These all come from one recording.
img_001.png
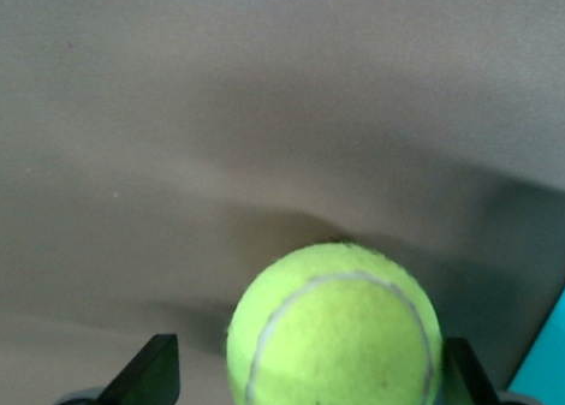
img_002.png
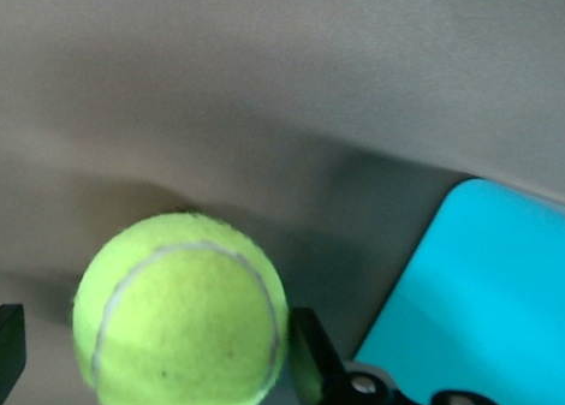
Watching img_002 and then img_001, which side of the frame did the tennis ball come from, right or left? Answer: left
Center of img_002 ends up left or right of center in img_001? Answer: right
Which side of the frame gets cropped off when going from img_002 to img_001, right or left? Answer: right
